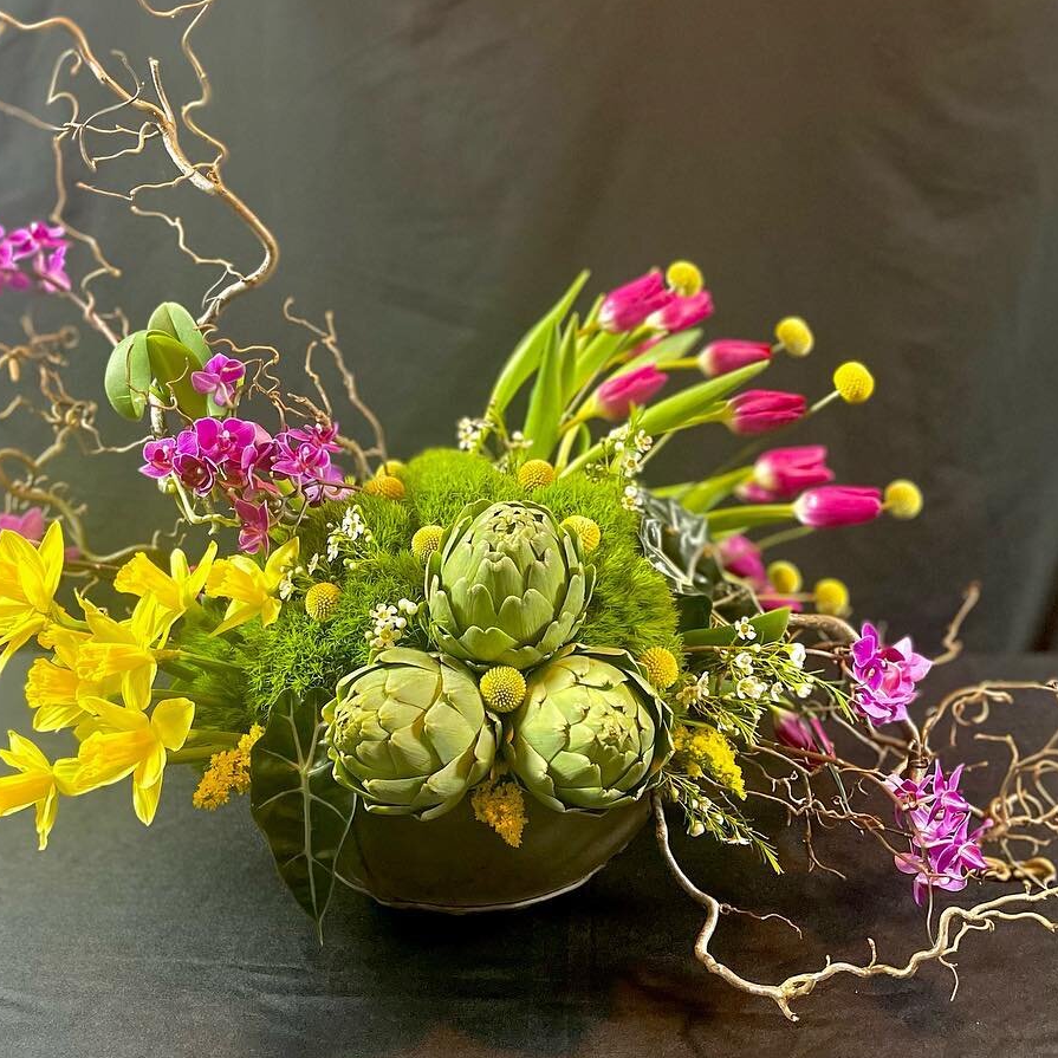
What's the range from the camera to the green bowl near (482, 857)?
That's 1025 mm.
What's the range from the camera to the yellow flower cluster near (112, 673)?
That's 965 mm.
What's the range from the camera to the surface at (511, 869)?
That's 1037 mm.
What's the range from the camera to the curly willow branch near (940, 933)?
That's 1005 mm.
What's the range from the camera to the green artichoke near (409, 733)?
That's 920 mm.
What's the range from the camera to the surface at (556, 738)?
That's 931 mm.
